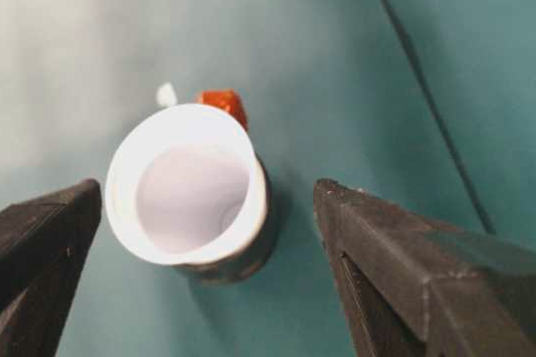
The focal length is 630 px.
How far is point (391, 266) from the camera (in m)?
0.08
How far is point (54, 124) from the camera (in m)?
0.41
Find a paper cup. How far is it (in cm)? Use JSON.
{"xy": [188, 196], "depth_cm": 33.9}
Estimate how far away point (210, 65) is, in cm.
40.8
